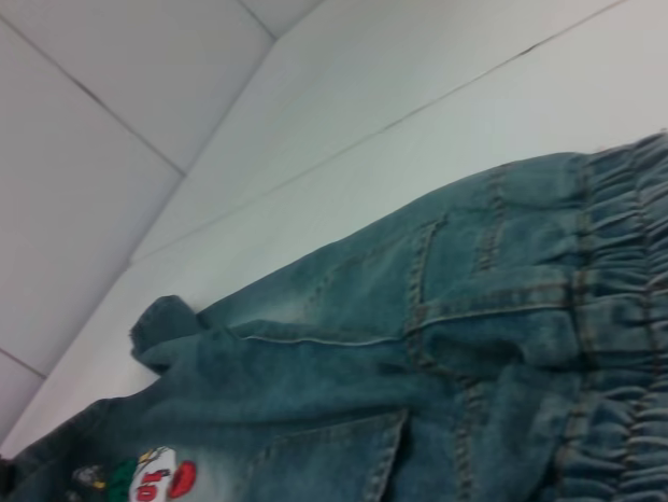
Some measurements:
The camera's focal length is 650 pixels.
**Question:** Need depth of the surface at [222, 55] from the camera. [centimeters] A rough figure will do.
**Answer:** 118

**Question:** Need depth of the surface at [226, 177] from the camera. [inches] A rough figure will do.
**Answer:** 35

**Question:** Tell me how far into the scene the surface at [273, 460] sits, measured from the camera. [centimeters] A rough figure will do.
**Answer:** 36

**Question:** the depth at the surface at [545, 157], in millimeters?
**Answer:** 319

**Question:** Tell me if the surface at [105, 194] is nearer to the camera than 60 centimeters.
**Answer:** No

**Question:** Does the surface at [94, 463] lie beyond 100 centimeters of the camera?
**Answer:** No

